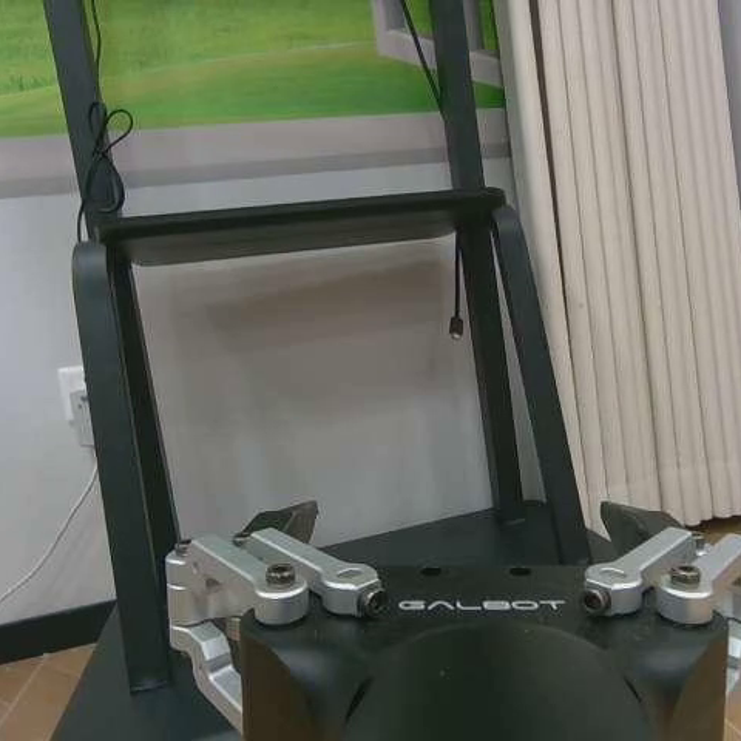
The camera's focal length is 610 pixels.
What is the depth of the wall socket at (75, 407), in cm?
92.7
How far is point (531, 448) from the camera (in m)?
1.044
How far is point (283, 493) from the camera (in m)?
0.999
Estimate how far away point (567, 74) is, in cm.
90.9
